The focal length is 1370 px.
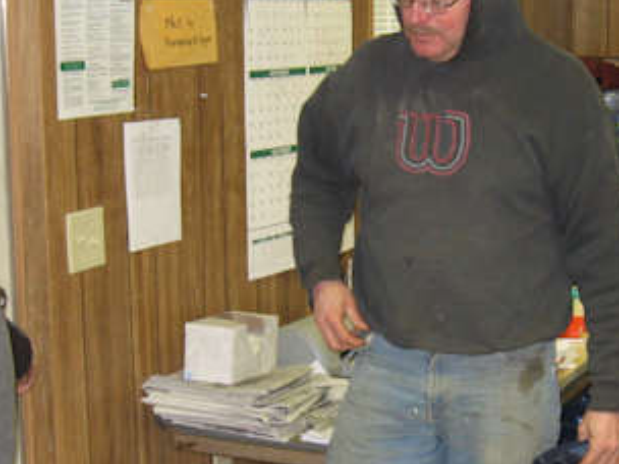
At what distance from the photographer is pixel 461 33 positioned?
2.40 metres

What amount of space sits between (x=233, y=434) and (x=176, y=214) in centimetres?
49

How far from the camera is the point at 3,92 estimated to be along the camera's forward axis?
8.62ft

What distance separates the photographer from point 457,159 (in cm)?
237

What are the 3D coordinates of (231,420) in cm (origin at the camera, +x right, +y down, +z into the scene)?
(-16, 39, 287)

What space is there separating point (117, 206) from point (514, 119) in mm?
888

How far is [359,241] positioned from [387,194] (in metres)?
0.15

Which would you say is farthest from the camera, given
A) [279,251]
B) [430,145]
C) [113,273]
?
[279,251]

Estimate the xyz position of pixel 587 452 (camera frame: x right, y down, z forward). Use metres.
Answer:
(0.49, 0.39, 2.38)

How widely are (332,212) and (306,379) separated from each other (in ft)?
1.59

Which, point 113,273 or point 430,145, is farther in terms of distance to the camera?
point 113,273

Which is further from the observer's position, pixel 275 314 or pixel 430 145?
pixel 275 314

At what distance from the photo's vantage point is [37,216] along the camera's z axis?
2.64 metres

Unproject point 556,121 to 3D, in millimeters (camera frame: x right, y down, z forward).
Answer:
(429, -192, 2366)

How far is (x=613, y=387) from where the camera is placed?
7.95 ft

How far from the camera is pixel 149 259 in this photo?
294 centimetres

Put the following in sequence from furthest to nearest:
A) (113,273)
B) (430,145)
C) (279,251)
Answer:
(279,251) > (113,273) > (430,145)

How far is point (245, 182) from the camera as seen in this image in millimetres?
3242

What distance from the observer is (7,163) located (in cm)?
264

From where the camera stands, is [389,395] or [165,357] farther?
[165,357]

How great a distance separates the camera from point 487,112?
2.37 m

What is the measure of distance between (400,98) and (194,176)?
0.74m

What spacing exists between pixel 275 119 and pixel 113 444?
91 cm
